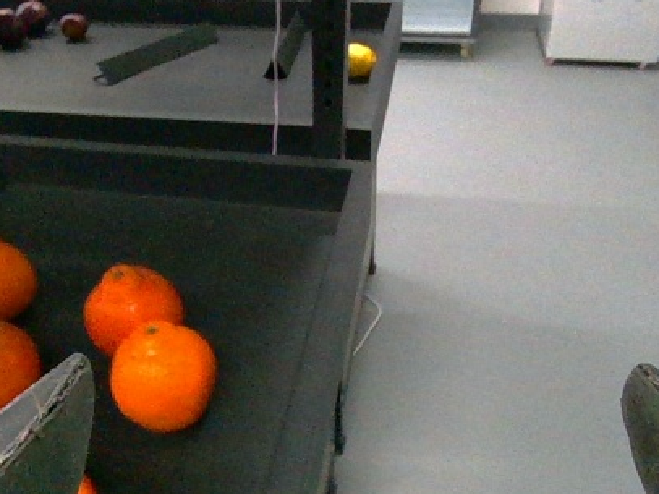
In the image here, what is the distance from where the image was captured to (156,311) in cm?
60.1

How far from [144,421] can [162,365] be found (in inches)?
2.00

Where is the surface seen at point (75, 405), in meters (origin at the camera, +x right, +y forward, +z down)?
(-0.036, 0.089, 0.022)

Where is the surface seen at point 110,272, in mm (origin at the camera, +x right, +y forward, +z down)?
(-214, 625, 25)

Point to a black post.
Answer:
(329,4)

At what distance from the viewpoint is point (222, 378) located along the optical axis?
2.022ft

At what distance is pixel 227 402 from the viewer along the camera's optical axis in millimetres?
591

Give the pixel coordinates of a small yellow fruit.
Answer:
[361, 60]

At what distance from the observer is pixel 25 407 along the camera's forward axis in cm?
8.2

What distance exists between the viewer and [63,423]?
3.36 inches

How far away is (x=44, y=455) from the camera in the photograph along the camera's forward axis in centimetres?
8.1

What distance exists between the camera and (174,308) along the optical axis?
617 millimetres

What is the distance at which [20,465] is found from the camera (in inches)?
2.97
